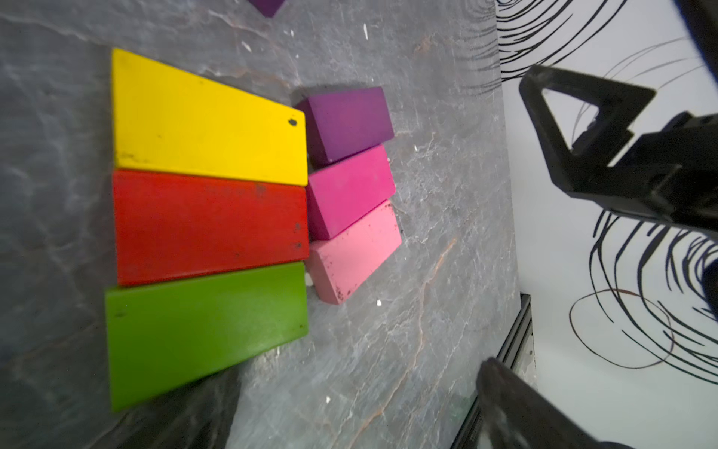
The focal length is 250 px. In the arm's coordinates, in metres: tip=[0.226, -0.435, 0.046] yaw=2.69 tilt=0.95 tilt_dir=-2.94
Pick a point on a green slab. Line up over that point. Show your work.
Green slab: pixel (185, 328)
Where the gripper would land: (300, 343)
Gap right in the picture ≈ -0.050 m
Gap up in the picture ≈ 0.021 m
Picture right, in the arm's axes = (cos(yaw), sin(yaw)) = (cos(2.69), sin(2.69)) = (-0.900, 0.436)
Picture up, in the arm's axes = (-sin(yaw), cos(yaw)) = (-0.436, -0.900)
Move = gap right × picture right + gap up × picture up = -0.050 × (-0.900, 0.436) + 0.021 × (-0.436, -0.900) = (0.036, -0.041) m
New position = tip + move = (0.226, -0.435) + (0.036, -0.041) = (0.262, -0.476) m
Length of the move = √(0.036² + (-0.041)²) = 0.055 m
Lined up already (within 0.02 m)? 0.055 ≥ 0.02, so no
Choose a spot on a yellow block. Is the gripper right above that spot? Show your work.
Yellow block: pixel (190, 125)
Where the gripper would land: (300, 343)
Gap right in the picture ≈ -0.050 m
Gap up in the picture ≈ 0.079 m
Picture right, in the arm's axes = (cos(yaw), sin(yaw)) = (cos(2.69), sin(2.69)) = (-0.900, 0.436)
Picture up, in the arm's axes = (-sin(yaw), cos(yaw)) = (-0.436, -0.900)
Move = gap right × picture right + gap up × picture up = -0.050 × (-0.900, 0.436) + 0.079 × (-0.436, -0.900) = (0.011, -0.093) m
New position = tip + move = (0.226, -0.435) + (0.011, -0.093) = (0.237, -0.528) m
Length of the move = √(0.011² + (-0.093)²) = 0.094 m
Lined up (within 0.02 m)? 0.094 ≥ 0.02, so no
